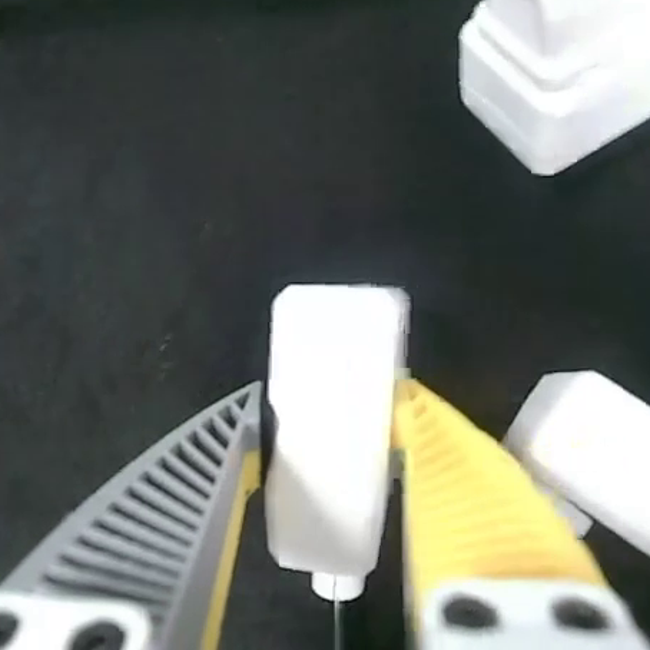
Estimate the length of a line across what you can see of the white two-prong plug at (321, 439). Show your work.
Actual size ≈ 2.0 cm
Edges: (274, 436), (389, 445)
Size in the image = sqrt((389 - 274)^2 + (445 - 436)^2) = 115 px
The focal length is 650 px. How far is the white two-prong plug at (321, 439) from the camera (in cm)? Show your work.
Depth = focal length * actual size / size in the image = 650 * 2.0 / 115 = 11.3 cm
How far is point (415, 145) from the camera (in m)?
0.13
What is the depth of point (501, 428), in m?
0.13
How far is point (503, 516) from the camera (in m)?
0.09
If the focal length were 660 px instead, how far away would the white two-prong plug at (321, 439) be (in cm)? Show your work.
Depth = focal length * actual size / size in the image = 660 * 2.0 / 115 = 11.5 cm
